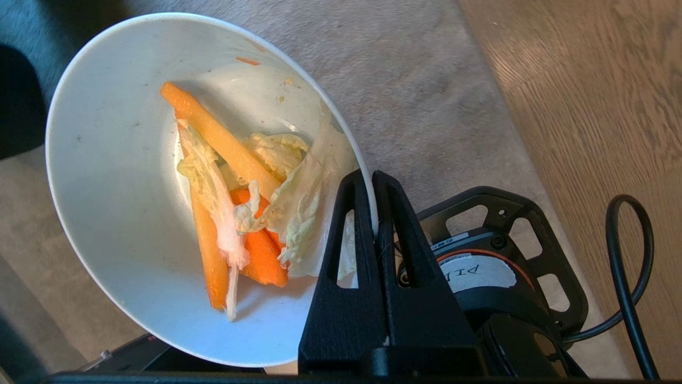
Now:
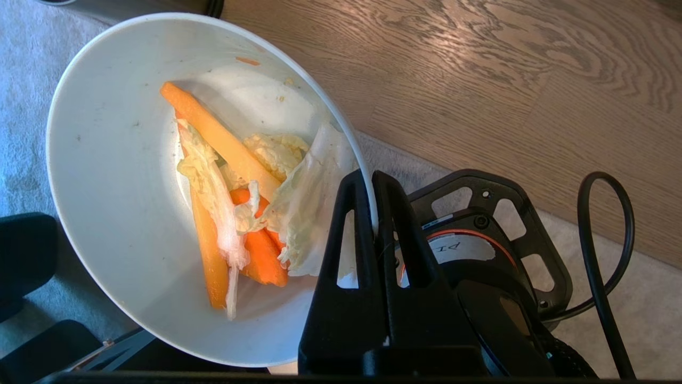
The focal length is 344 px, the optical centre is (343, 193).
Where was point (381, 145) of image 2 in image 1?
[357, 53]
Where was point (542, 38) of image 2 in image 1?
out of view
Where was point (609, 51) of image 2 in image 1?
out of view
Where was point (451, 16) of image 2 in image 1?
out of view
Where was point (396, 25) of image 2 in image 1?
out of view
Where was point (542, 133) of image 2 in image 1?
[527, 34]
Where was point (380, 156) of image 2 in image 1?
[356, 64]
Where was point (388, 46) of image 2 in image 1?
out of view
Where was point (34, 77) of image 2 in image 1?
out of view
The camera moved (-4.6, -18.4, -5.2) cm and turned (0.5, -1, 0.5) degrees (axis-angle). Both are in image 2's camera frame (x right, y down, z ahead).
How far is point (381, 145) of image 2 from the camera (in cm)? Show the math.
In image 1: (357, 53)
Lens distortion: small
With the camera's turn undone = (357, 53) rotated by (-0.5, 1, -0.5) degrees = (362, 56)
Disparity in y = 56 − 145 = -89 px
Pixels from centre = 56 − 193 = -137 px
Depth = (focal length × move down − pixels from centre × move ahead) / disparity = (344 × (-18.4) − (-137) × (-5.2)) / (-89) = (-6329.6 − 712.4) / (-89) = -7042 / (-89) = 79.1 cm
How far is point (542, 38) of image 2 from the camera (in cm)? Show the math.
In image 1: out of view, so can't triangulate
Depth ≈ 67.2 cm
